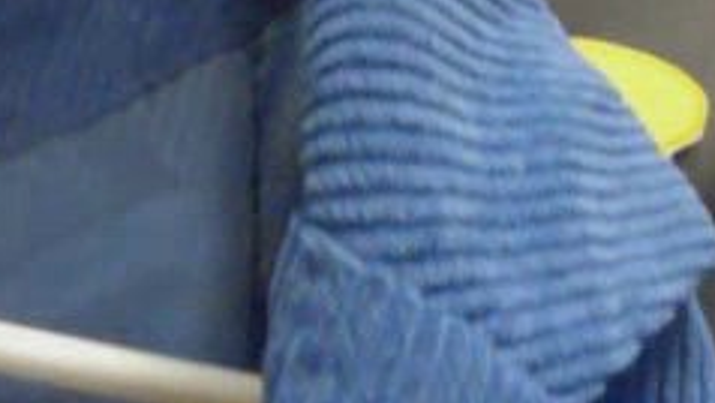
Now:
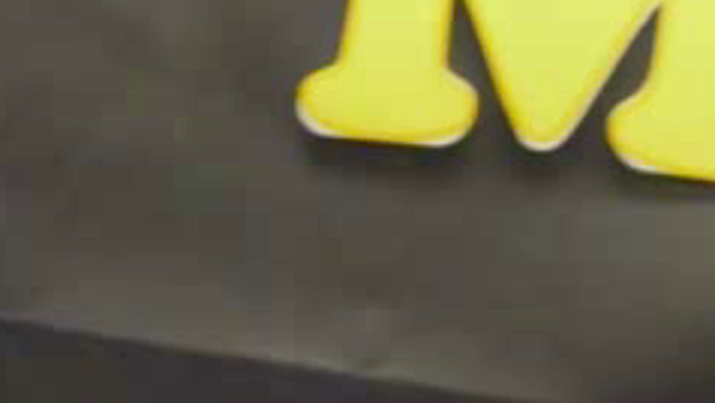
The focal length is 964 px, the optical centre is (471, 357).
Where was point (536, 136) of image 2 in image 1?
hidden
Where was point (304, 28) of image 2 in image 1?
hidden
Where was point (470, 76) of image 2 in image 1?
hidden
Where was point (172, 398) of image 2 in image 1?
out of view
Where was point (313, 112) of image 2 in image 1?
hidden
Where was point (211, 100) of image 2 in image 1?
out of view
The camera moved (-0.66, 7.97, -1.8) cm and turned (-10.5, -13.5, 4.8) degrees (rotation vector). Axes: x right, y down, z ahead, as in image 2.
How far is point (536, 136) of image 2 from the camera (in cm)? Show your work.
In image 1: hidden, so can't triangulate
Depth by eye ≈ 59.5 cm
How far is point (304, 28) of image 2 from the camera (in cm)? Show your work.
In image 1: hidden, so can't triangulate
Depth by eye ≈ 58.7 cm
